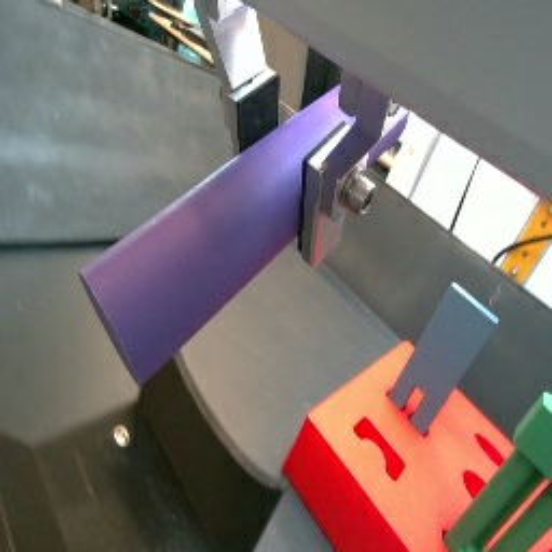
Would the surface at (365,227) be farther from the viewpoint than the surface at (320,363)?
yes
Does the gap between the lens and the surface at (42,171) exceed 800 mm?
no
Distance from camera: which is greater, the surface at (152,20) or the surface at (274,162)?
surface at (152,20)
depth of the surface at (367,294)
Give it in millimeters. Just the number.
576
